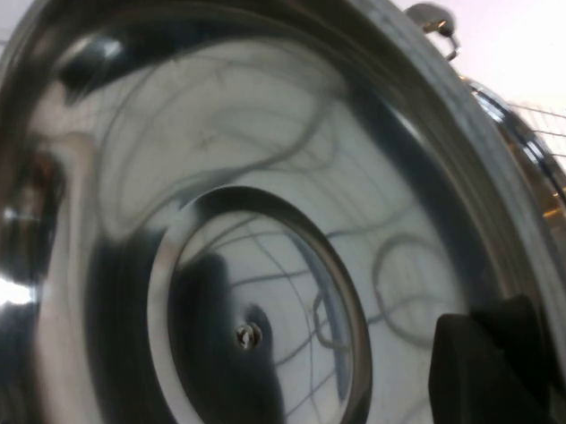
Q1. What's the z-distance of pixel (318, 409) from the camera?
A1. about 14.8 centimetres

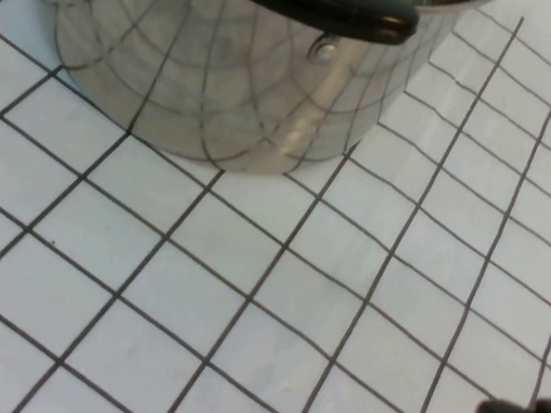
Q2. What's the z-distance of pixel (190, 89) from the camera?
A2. about 33.5 centimetres

